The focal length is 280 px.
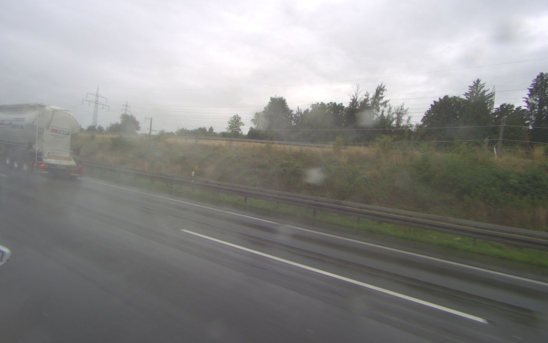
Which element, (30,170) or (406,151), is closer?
(30,170)

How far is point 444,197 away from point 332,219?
5.96 metres

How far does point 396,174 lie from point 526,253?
24.7ft

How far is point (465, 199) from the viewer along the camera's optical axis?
1388 centimetres

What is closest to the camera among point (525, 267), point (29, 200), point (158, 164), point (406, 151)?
point (525, 267)

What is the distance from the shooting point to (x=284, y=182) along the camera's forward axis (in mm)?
17955

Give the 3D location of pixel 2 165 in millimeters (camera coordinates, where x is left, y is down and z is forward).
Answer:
(13094, -607, 13542)

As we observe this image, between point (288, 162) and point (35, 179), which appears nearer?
point (35, 179)

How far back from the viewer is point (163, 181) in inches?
719

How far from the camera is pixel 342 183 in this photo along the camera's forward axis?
16.2 meters

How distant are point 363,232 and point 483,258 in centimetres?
383

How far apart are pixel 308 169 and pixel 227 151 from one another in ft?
30.0

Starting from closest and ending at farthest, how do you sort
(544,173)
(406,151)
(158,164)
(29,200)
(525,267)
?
(525,267) → (544,173) → (29,200) → (406,151) → (158,164)

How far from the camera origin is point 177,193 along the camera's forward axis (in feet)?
56.8

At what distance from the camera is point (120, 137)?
3220cm

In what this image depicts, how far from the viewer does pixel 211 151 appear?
24.8m

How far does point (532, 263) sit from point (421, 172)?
7939 millimetres

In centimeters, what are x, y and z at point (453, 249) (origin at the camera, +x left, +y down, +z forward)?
(-596, 227, 940)

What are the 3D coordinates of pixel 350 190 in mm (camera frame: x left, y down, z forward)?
(-4064, 602, 15156)

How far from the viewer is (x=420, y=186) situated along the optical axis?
14849 millimetres

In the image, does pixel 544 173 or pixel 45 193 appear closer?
pixel 544 173

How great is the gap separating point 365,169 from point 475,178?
5890 mm

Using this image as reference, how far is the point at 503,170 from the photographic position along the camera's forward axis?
13.7 metres
